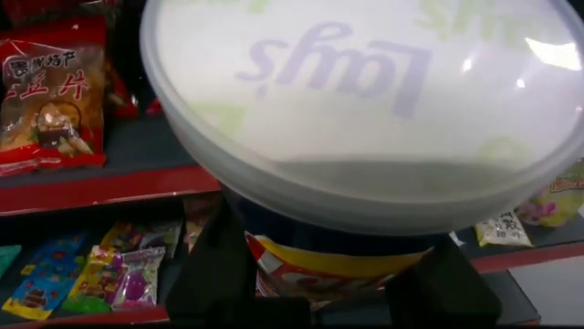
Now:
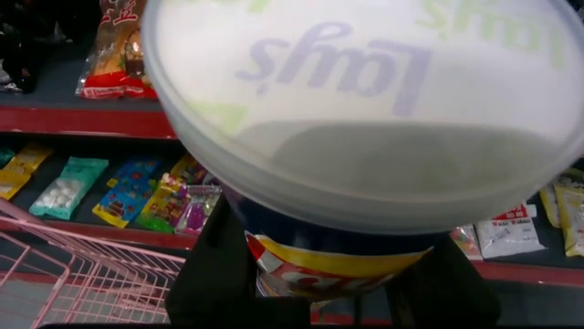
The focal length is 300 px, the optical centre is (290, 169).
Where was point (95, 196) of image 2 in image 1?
[5, 290]
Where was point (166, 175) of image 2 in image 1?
[96, 248]
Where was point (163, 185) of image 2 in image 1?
[93, 260]
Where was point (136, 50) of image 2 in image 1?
[49, 121]
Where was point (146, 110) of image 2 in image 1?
[66, 179]
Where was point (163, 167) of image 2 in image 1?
[91, 240]
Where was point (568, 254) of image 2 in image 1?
[481, 244]
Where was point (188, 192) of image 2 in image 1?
[123, 261]
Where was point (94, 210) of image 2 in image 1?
[5, 307]
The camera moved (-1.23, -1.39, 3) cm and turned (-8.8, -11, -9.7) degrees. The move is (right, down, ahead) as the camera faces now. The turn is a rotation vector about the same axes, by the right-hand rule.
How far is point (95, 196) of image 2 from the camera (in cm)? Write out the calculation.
In image 1: (5, 290)
Lens distortion: small
Without the rotation = (5, 290) rotated by (8.8, 11, 9.7) degrees = (96, 190)
Shift in y = 190 − 196 = -6 px, too small to triangulate
Estimated depth ≈ 82.6 cm
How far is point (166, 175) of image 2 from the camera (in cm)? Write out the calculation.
In image 1: (96, 248)
Lens distortion: small
Without the rotation = (96, 248) rotated by (8.8, 11, 9.7) degrees = (167, 170)
Shift in y = 170 − 175 = -5 px, too small to triangulate
Estimated depth ≈ 84.0 cm
